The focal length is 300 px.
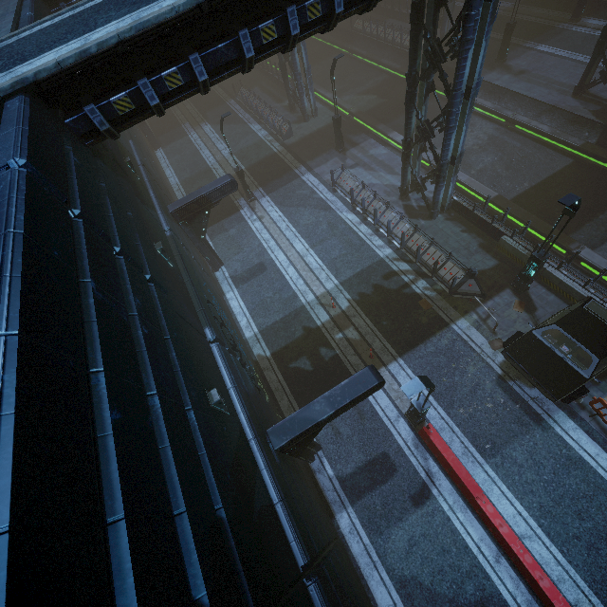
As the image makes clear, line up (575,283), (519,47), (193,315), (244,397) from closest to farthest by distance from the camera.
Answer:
1. (244,397)
2. (193,315)
3. (575,283)
4. (519,47)

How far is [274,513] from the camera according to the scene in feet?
20.7

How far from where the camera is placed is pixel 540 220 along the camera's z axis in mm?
16188

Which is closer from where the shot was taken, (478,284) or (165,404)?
(165,404)

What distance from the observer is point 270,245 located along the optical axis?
62.5 ft

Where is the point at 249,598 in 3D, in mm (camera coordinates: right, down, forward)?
(-622, 3432, 3525)

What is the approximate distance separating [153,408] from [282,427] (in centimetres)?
509

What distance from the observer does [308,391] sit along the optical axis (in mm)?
13805

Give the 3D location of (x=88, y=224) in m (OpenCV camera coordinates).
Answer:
(-3.76, -1.39, 5.31)

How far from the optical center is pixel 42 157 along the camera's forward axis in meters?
4.89

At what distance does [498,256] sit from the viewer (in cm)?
1523

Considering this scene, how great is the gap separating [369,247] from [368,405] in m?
8.78

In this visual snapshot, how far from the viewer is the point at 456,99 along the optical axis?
11.9 m

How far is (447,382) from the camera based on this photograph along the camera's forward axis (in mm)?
12727

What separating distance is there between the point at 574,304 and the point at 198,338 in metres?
13.4

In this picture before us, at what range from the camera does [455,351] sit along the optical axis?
1330cm

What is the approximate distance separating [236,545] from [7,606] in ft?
9.36

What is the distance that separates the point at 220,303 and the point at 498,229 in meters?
14.1

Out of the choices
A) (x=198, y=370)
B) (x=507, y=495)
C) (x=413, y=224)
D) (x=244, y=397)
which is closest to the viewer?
(x=198, y=370)

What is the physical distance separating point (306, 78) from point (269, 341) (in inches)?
809

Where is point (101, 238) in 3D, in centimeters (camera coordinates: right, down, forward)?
(-354, -114, 533)

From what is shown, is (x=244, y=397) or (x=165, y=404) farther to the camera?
(x=244, y=397)

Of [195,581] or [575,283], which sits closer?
[195,581]
